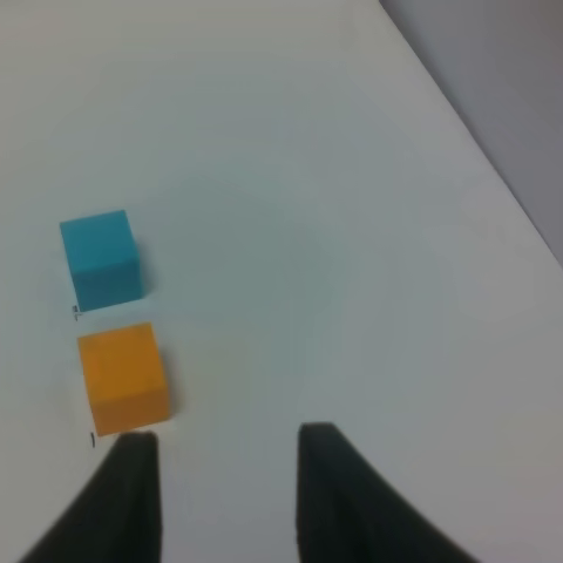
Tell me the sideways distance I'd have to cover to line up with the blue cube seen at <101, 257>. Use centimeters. 5.0 cm to the left
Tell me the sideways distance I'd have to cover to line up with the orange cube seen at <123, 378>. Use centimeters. 3.4 cm to the left
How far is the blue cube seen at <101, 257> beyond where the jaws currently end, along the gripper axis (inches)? approx. 11.5 in
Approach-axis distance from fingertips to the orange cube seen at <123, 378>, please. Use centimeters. approx. 22.2 cm
